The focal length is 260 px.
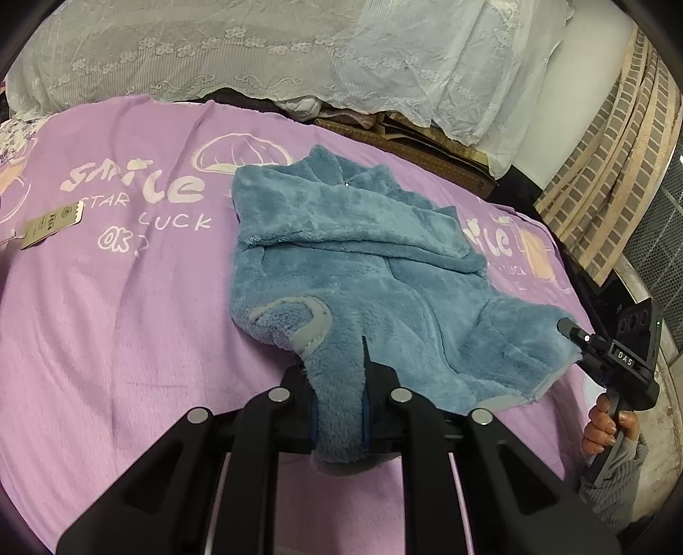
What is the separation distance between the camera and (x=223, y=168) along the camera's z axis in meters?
0.331

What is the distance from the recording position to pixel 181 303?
183 millimetres

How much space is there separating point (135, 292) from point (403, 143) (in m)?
0.742

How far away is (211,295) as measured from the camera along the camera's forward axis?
0.199 m

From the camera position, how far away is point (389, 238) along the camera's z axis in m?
0.291

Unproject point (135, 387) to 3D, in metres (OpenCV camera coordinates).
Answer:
(-0.136, 0.071, 0.125)

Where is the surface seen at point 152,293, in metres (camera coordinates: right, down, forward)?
(-0.152, 0.011, 0.174)

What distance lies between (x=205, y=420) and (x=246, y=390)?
108 millimetres

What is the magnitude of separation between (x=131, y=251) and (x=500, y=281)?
1.672 ft

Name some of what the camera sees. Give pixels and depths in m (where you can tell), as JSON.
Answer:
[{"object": "paper tag", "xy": [51, 224]}, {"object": "purple bedsheet", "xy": [107, 342]}, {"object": "blue fleece garment", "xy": [342, 265], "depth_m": 0.259}, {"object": "white lace cover", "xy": [299, 56]}]

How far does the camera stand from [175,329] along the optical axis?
0.168m

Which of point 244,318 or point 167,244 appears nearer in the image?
point 244,318

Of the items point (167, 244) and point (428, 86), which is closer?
point (167, 244)

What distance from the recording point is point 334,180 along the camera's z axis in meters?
0.364

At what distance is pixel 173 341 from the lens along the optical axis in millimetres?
162

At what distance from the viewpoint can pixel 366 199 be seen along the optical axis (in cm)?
33.7

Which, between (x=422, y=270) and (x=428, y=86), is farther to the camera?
(x=428, y=86)

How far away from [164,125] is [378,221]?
15.90 inches
